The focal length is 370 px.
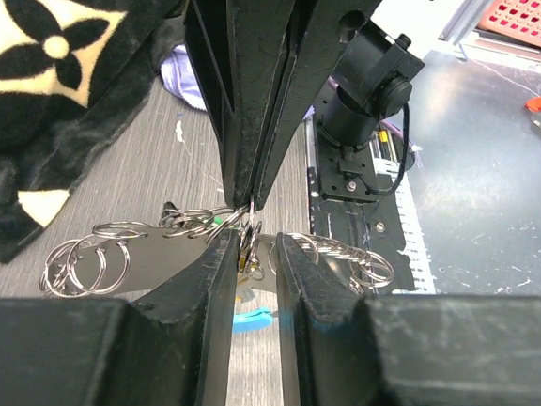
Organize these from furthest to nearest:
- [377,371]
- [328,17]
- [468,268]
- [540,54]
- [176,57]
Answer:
[540,54]
[176,57]
[468,268]
[328,17]
[377,371]

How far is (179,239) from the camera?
15.8 cm

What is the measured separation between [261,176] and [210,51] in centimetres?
4.8

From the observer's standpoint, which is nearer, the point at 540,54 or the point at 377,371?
the point at 377,371

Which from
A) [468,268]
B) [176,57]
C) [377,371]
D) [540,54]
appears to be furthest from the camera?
[540,54]

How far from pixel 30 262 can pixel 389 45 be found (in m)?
0.37

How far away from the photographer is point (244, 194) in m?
0.14

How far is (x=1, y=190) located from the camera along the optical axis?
0.32 metres

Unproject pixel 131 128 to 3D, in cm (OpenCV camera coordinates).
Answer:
(-15.5, -8.3, 40.4)

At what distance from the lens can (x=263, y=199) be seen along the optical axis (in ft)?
0.47

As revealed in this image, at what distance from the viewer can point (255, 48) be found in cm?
10.3

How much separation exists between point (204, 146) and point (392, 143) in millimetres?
250

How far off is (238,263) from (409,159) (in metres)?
0.40

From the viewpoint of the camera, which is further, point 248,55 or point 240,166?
point 240,166

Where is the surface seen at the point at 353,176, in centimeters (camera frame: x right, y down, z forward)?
(9.5, -3.1, 42.5)

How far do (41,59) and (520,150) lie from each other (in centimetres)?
61.2

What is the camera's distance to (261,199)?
144 mm

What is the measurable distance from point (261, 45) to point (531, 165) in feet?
1.85

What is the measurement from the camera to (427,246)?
40.8 centimetres

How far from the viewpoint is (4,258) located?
0.29m

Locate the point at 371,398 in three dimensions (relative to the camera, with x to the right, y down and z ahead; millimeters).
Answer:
(9, 18, 35)

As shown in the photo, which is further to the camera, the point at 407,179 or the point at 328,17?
the point at 407,179

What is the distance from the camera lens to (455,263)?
404mm
